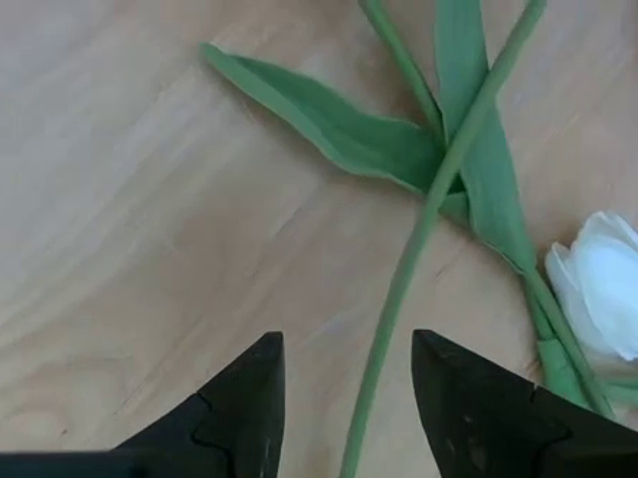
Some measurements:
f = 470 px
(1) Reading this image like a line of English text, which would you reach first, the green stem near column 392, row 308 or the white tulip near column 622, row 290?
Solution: the green stem
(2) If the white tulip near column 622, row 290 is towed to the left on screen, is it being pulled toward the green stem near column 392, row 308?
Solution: yes
